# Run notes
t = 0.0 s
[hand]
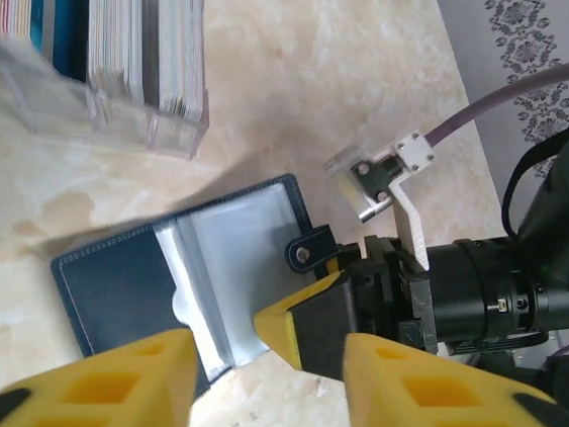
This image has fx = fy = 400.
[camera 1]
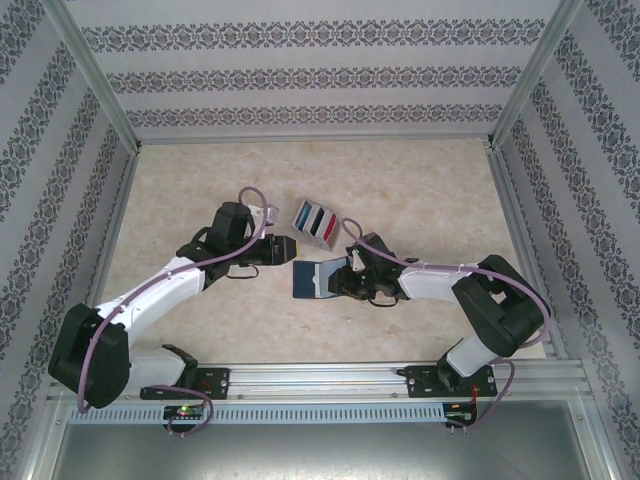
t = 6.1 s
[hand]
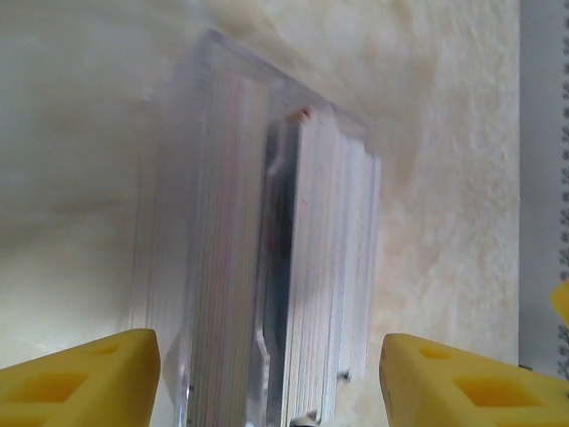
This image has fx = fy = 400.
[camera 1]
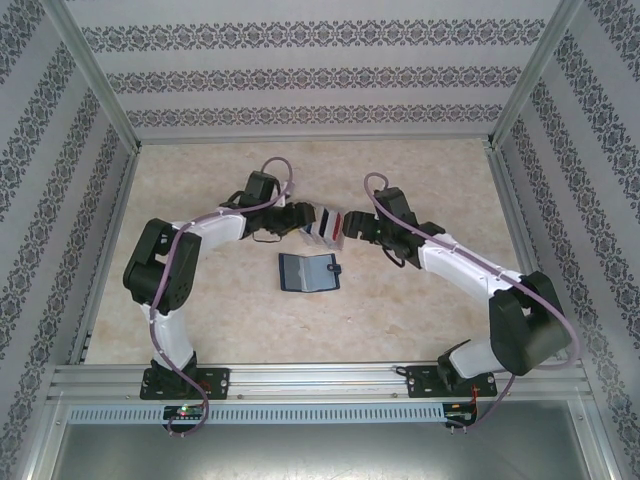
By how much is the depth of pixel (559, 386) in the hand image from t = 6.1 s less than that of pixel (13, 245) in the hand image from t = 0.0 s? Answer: 11.2 cm
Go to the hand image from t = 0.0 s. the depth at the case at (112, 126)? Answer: approx. 20.2 cm
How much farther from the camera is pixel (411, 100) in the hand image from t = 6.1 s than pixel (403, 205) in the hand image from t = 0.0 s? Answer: 8.5 cm
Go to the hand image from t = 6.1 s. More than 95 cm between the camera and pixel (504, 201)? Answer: no
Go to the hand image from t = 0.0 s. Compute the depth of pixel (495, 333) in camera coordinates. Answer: approx. 22.4 cm
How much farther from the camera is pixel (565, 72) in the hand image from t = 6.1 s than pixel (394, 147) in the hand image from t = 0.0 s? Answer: 34.9 cm
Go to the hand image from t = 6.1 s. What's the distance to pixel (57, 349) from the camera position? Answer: approx. 12.3 cm
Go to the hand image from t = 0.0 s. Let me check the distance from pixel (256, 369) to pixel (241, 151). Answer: approx. 15.0 cm
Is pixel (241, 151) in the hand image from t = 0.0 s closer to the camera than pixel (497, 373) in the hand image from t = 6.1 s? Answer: no
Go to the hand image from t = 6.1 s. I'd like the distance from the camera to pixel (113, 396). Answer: approx. 6.8 cm
